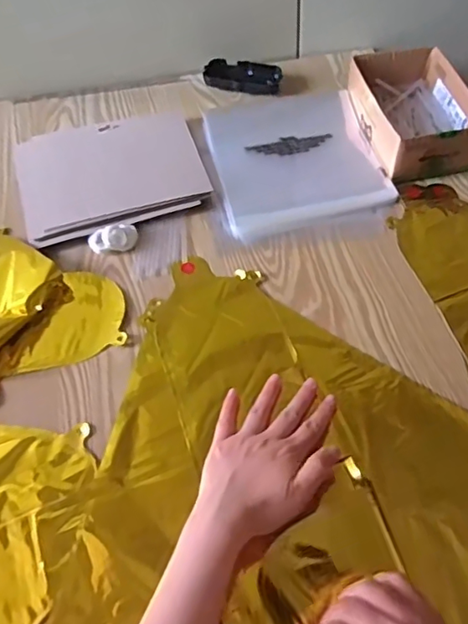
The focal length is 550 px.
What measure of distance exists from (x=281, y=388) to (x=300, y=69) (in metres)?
0.516

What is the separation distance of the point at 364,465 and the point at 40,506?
10.66 inches

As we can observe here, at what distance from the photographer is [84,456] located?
503mm

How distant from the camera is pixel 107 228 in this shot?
2.074 ft

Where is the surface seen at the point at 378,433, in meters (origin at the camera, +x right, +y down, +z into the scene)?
(0.130, 0.108, 0.487)

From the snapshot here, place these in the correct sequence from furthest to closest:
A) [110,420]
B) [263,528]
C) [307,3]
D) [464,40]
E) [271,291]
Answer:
1. [464,40]
2. [307,3]
3. [271,291]
4. [110,420]
5. [263,528]

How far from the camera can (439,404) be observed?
0.497 m

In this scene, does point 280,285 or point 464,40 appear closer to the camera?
point 280,285

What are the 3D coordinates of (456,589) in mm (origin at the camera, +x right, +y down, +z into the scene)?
(171, 212, 419)

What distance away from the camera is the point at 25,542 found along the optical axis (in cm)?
46.8

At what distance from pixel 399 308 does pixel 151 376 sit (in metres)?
0.259

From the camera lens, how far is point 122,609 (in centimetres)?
43.4

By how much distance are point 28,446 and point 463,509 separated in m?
0.374

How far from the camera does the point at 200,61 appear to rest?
0.818 metres

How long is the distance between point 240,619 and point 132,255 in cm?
37.6

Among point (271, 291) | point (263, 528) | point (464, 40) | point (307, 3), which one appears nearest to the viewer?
point (263, 528)

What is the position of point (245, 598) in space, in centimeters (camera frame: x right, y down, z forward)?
(1.1, 21.1, 42.4)

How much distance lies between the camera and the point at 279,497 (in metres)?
0.419

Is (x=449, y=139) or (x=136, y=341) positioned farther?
(x=449, y=139)

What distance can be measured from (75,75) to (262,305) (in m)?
0.466

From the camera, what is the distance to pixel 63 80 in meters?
0.790

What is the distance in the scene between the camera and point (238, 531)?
40.0cm

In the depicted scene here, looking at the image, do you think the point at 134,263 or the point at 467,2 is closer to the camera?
the point at 134,263
